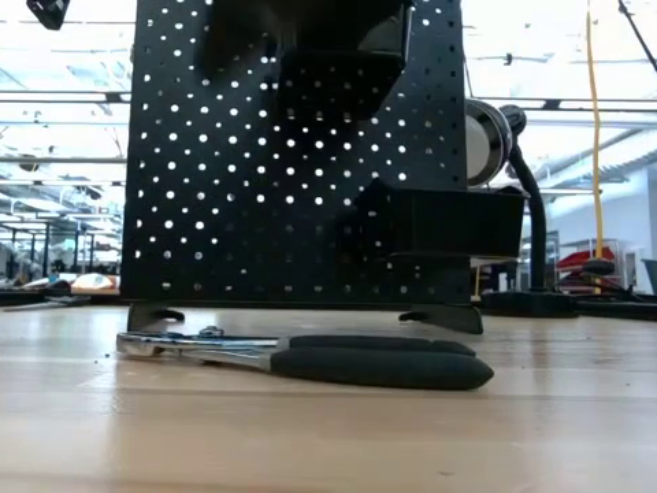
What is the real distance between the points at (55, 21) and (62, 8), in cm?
2.0
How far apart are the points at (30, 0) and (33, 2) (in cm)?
1.0
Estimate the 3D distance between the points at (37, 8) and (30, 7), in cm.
0.7
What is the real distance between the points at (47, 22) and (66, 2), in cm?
3.4
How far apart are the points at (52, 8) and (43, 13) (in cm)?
3.4
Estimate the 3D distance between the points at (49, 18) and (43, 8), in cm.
1.1
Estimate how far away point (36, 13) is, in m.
0.460
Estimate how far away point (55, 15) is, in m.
0.485
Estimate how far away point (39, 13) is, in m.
0.459
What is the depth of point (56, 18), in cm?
48.4
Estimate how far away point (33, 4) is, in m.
0.451
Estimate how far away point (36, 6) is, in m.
0.452
